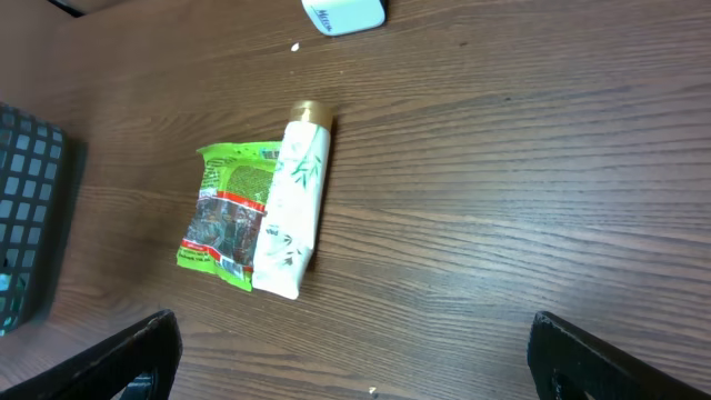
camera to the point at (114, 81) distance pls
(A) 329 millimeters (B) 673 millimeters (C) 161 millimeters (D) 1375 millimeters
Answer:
B
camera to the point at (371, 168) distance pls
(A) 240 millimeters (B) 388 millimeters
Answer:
B
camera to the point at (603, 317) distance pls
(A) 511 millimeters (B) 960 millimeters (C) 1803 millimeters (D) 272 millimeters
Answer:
D
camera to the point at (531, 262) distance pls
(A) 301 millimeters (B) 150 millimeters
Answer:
A
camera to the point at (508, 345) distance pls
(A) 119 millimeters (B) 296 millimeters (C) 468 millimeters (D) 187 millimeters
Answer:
B
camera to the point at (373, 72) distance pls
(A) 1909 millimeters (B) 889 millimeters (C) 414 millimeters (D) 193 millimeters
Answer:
C
